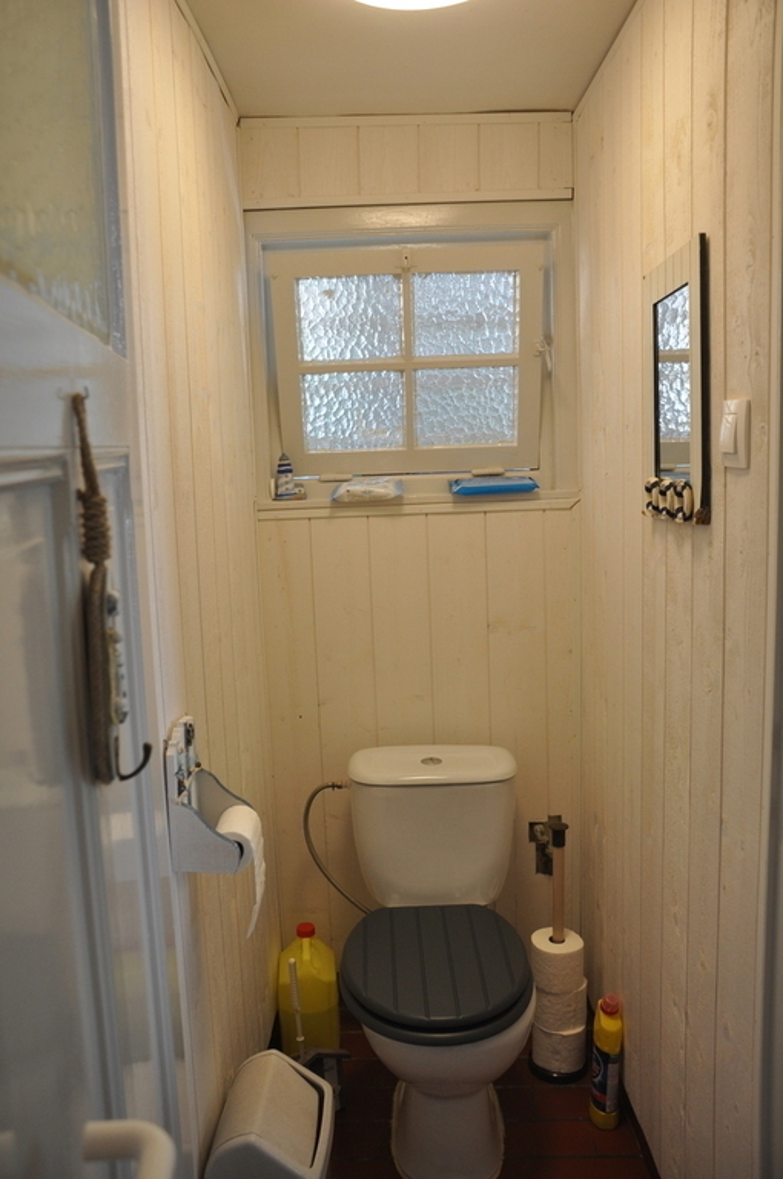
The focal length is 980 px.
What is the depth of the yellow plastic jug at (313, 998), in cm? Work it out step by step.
Edges: (303, 922), (310, 1051)
Real size ≈ 31.8 cm
Size in pixels = √((310 − 303)² + (1051 − 922)²) = 129 px
Distance = focal length × real size ÷ size in pixels = 980 × 31.8 ÷ 129 = 241.6 cm
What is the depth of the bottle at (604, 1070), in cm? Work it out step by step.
Edges: (611, 994), (602, 1128)
Real size ≈ 28.5 cm
Size in pixels = √((611 − 602)² + (1128 − 994)²) = 134 px
Distance = focal length × real size ÷ size in pixels = 980 × 28.5 ÷ 134 = 208.4 cm
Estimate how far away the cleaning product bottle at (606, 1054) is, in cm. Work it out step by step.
Edges: (610, 994), (602, 1128)
Real size ≈ 28.6 cm
Size in pixels = √((610 − 602)² + (1128 − 994)²) = 134 px
Distance = focal length × real size ÷ size in pixels = 980 × 28.6 ÷ 134 = 209.2 cm
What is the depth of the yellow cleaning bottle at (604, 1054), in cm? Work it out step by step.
Edges: (610, 994), (602, 1129)
Real size ≈ 28.7 cm
Size in pixels = √((610 − 602)² + (1129 − 994)²) = 135 px
Distance = focal length × real size ÷ size in pixels = 980 × 28.7 ÷ 135 = 208.3 cm
